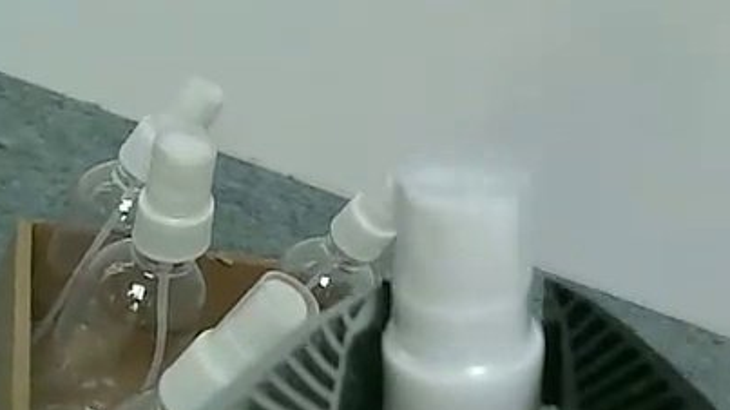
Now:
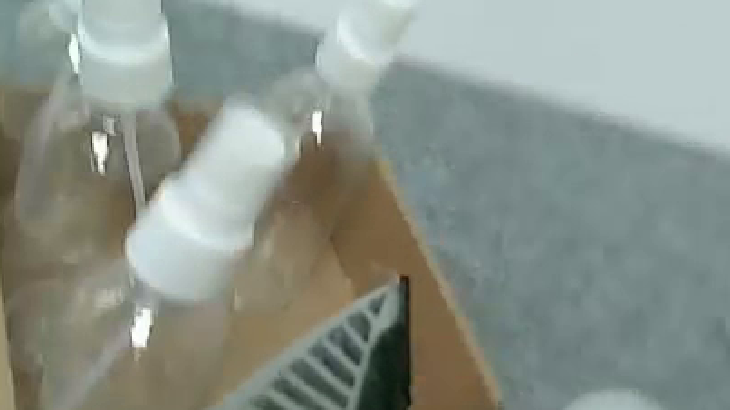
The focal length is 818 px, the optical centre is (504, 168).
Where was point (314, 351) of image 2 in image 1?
on the gripper
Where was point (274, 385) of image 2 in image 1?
on the gripper
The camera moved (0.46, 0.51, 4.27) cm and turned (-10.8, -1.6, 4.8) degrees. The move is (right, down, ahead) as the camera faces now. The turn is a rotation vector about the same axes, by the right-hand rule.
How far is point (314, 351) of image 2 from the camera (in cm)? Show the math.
In image 1: it moves with the camera, so can't triangulate
Depth ≈ 10.8 cm
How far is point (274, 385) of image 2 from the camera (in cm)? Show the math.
In image 1: it moves with the camera, so can't triangulate
Depth ≈ 10.1 cm
